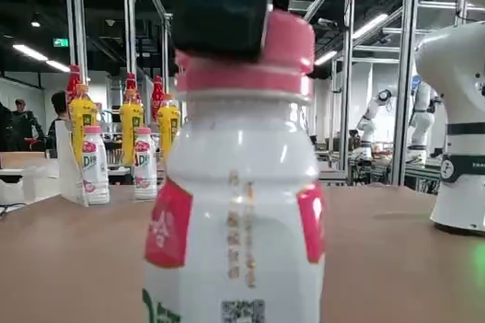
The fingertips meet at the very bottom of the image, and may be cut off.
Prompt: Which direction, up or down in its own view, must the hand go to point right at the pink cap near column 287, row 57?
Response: up

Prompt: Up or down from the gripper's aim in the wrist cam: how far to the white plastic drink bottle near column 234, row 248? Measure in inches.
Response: up by 1.8

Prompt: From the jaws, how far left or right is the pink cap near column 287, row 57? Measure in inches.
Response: right by 0.6

